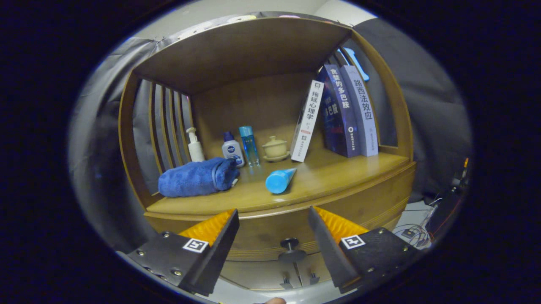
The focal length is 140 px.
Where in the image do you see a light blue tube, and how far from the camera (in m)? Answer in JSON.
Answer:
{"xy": [280, 180], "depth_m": 0.187}

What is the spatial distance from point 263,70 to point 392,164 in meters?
0.497

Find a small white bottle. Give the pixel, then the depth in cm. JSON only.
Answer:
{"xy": [232, 150], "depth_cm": 43.7}

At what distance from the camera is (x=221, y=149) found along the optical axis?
50.5 cm

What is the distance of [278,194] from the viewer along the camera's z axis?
196 millimetres

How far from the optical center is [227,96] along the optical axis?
0.464m

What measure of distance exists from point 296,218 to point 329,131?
1.066 feet

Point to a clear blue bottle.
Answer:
(249, 145)

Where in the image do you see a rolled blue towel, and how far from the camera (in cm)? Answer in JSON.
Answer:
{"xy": [196, 177], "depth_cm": 22.6}

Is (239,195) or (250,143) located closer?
(239,195)

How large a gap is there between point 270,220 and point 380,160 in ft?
0.780

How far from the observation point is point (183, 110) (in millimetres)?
424

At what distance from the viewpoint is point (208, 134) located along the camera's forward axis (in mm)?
490

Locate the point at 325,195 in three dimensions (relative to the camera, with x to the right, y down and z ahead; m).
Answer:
(0.070, 0.058, 0.172)

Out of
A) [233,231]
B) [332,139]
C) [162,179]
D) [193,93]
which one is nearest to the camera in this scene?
[233,231]

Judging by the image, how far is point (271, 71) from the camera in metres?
0.424

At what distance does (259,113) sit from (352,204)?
0.447 m

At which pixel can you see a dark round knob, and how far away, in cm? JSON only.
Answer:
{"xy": [290, 244], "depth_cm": 15.9}

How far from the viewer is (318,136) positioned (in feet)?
1.621

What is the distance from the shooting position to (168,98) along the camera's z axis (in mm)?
300

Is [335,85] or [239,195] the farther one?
[335,85]

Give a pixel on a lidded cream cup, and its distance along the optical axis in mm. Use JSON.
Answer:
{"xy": [275, 148], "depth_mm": 405}

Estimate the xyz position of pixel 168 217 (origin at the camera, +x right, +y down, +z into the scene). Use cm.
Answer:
(-17.9, 11.7, 16.2)
